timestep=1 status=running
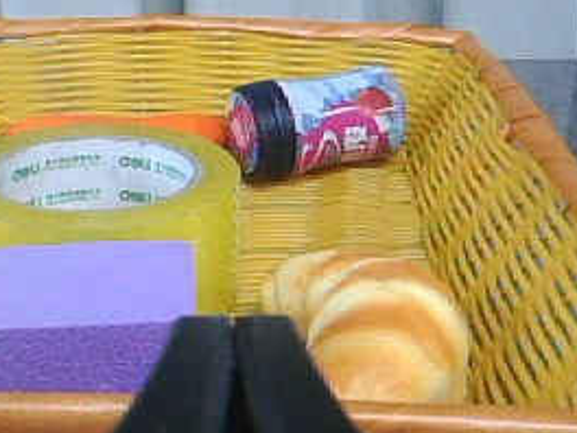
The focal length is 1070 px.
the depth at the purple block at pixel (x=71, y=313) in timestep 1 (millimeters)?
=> 256 millimetres, roughly.
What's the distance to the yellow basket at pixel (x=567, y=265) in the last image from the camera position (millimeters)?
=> 325 millimetres from the camera.
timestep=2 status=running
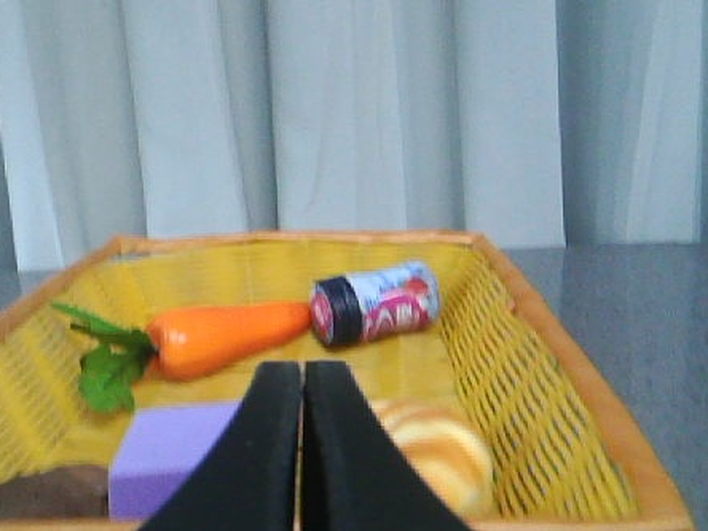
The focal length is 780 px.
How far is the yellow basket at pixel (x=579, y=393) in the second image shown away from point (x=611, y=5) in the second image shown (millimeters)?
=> I'd say 485 millimetres.
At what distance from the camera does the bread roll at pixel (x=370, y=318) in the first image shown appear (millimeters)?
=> Maybe 312 millimetres.
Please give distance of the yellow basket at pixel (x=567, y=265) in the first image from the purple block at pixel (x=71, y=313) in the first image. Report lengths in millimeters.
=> About 150 millimetres, straight-line.
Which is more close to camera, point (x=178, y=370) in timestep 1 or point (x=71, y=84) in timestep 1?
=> Point (x=178, y=370) in timestep 1 is nearer the lens.
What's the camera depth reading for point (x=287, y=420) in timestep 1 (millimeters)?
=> Close to 91 millimetres.
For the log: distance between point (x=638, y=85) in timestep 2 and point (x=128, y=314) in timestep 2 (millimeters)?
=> Estimated: 473 millimetres.
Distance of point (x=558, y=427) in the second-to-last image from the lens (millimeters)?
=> The depth is 216 millimetres.
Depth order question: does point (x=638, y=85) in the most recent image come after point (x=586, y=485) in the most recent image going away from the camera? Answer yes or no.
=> Yes
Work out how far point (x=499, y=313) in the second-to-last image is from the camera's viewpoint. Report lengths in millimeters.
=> It's about 352 millimetres away.
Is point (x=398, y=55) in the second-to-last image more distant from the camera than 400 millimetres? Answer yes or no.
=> Yes
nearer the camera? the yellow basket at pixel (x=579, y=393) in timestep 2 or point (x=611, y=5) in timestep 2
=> Pretty sure it's the yellow basket at pixel (x=579, y=393) in timestep 2.
